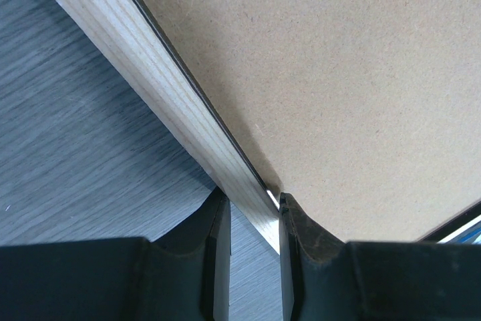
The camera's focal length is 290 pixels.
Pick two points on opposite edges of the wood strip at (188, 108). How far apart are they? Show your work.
Real size ≈ 1.7 cm
Edges: (167, 127), (201, 97)
Size in the image = sqrt((201 - 167)^2 + (127 - 97)^2) = 45 px
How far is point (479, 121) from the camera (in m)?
0.194
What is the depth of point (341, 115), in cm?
14.4
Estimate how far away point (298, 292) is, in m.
0.070
